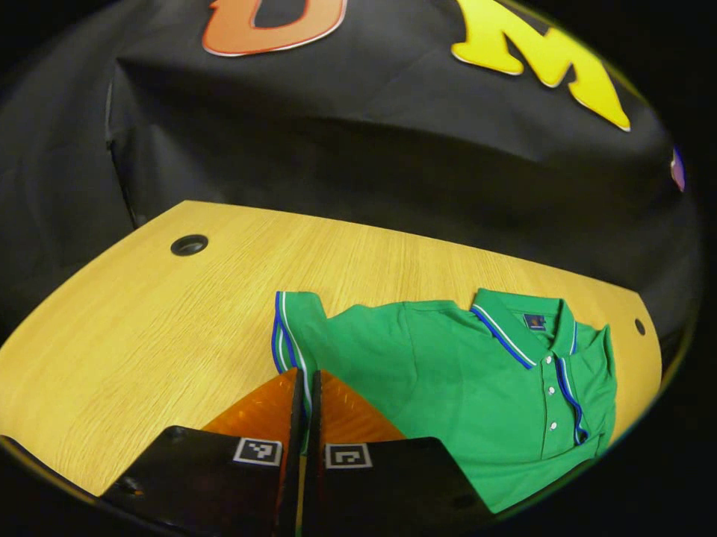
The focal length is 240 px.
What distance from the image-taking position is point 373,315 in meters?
0.230

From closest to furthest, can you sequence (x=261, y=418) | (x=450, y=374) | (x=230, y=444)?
(x=230, y=444), (x=261, y=418), (x=450, y=374)

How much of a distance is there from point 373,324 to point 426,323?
5.6 cm

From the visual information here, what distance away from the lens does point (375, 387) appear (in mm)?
155

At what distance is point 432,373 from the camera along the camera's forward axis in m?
0.173

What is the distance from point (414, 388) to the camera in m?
0.157

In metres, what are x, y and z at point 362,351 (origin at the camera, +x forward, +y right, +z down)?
(0.191, 0.005, 0.079)

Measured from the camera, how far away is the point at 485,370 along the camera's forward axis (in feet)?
0.577

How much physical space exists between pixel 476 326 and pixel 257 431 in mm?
234

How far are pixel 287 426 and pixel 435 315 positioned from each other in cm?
20.8

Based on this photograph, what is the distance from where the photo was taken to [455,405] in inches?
5.70

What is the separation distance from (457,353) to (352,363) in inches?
3.94

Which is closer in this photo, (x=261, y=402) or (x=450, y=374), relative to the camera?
(x=261, y=402)

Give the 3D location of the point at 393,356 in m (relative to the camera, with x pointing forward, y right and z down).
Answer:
(0.191, 0.032, 0.085)

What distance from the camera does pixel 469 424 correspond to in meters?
0.131

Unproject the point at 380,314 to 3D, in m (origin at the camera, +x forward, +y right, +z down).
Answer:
(0.232, 0.023, 0.051)

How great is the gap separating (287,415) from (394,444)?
4.4 centimetres

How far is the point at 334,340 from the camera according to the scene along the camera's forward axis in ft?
0.632

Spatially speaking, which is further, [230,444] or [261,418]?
[261,418]

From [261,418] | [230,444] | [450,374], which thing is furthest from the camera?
[450,374]

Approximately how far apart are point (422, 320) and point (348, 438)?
18.4 centimetres

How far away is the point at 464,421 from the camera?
0.438 ft
